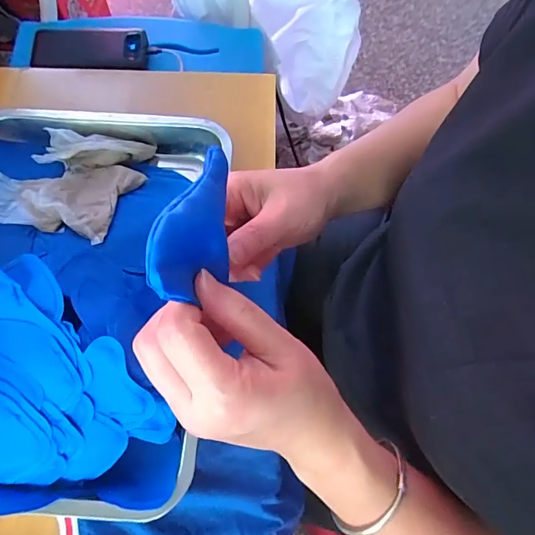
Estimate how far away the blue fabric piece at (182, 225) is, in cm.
18.8
